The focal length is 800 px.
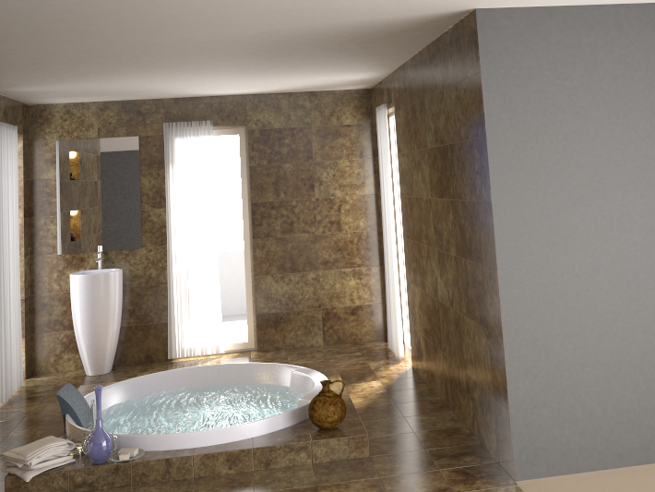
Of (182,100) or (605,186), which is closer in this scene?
(605,186)

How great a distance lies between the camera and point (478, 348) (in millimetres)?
4889

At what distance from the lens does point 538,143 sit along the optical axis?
4.32m

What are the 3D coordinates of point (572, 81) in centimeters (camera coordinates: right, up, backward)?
(137, 90, -431)

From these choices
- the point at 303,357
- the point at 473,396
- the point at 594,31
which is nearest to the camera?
the point at 594,31

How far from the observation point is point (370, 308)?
8.19 meters

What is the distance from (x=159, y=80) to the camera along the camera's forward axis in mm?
6508

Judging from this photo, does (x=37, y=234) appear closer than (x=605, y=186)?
No

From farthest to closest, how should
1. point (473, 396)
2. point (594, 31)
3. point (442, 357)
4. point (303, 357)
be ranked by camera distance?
point (303, 357) → point (442, 357) → point (473, 396) → point (594, 31)

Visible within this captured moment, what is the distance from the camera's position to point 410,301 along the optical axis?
6.84 m

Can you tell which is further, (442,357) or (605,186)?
(442,357)

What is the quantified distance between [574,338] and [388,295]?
10.7ft

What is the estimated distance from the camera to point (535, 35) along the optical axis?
4.28 m

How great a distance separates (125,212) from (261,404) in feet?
9.14

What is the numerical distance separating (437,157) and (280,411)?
2013 mm

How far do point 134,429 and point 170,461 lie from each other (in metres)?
0.83

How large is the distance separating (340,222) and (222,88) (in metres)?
1.83

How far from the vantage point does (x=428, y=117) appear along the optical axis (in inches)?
221

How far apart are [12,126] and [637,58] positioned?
5258mm

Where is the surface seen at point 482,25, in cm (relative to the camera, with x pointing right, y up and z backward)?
(86, 120, -424)

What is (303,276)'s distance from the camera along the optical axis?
26.6 ft

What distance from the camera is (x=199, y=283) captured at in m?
7.96

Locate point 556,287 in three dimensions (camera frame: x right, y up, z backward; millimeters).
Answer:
(1238, -219, -4389)
